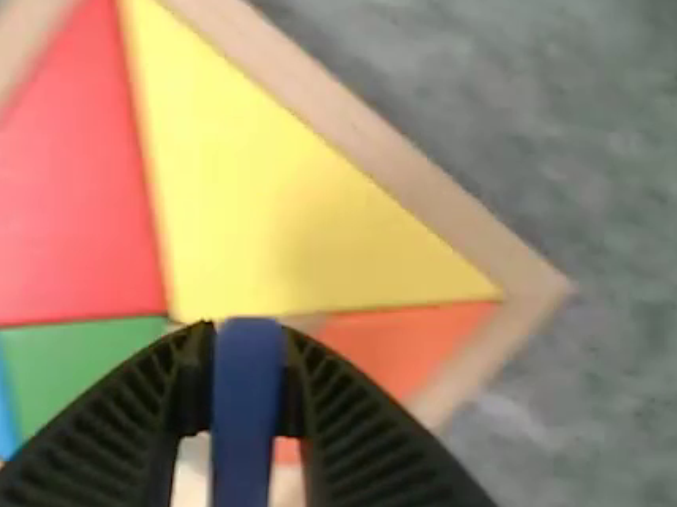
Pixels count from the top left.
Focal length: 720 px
### How far apart are the surface at (437, 414) and the red triangle located at (38, 202) in real space, point to point, in cm? Leave out the unit.
10.1

### How far apart are the surface at (340, 267) and the surface at (340, 283) in real space, point to point, in cm? Leave out the unit.
0.4

### How far apart are the surface at (353, 506) and the surface at (448, 308) in real space, point to point, in cm? Leave out the unit.
7.6

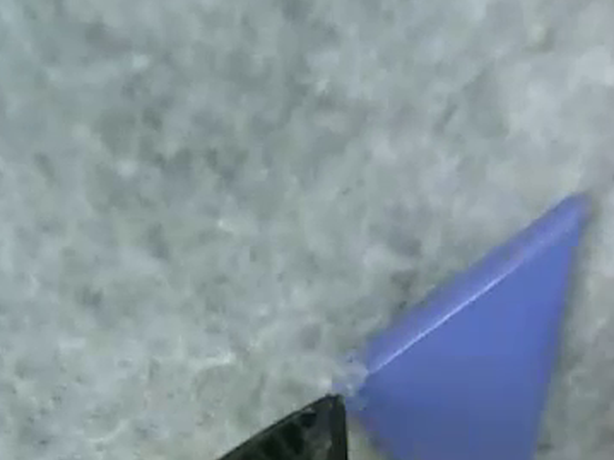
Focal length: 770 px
### How far apart are the loose blue triangle located at (476, 378) and the surface at (206, 394) in real space, point to point, in cm? Leave out the unit.
4.8

### How far apart are the surface at (250, 277) and the surface at (82, 320) in real space, point to point, in cm? Leave out the unit.
2.9

### How far apart are the surface at (525, 416) and the surface at (91, 108) in real space, point to point, in cm? Leave out the unit.
8.0

